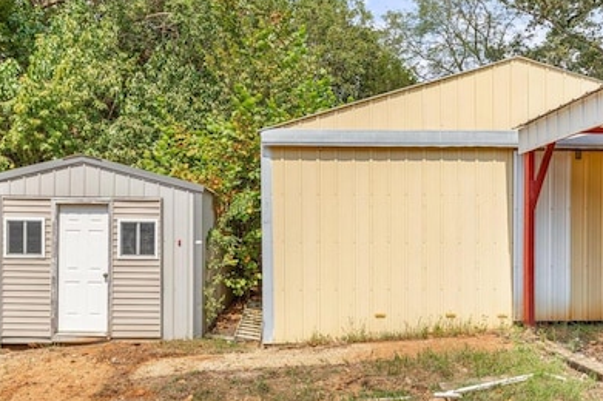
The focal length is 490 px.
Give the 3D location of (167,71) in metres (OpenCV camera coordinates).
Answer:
(-3.33, -3.14, 12.45)

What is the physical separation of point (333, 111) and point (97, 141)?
22.4 feet

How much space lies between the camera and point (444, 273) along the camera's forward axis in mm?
6280

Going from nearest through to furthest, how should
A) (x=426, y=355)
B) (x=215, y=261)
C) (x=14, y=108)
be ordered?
(x=426, y=355) < (x=215, y=261) < (x=14, y=108)

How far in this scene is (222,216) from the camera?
834cm

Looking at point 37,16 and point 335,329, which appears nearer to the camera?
point 335,329

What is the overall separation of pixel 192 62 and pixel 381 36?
31.9 feet

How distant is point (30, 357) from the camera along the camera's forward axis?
18.5 ft

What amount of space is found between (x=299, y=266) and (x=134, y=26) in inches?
373

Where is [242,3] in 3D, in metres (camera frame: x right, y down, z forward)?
(-1.51, -4.97, 13.11)

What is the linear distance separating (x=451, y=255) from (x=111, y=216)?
4.42 meters

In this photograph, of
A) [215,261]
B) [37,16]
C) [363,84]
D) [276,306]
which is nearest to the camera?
[276,306]

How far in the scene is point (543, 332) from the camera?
6.03m

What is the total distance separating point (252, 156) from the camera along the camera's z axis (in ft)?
29.8

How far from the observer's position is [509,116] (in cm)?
663

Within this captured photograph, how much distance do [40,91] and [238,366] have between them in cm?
716

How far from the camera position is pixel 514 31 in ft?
58.0

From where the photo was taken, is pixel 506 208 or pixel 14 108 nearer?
pixel 506 208

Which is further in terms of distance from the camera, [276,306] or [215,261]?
[215,261]

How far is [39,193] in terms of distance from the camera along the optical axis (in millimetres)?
6338

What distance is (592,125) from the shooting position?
5026 millimetres

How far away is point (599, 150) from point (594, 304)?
2056 millimetres

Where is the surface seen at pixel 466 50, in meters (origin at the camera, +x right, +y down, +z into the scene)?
(6.34, -5.71, 19.75)
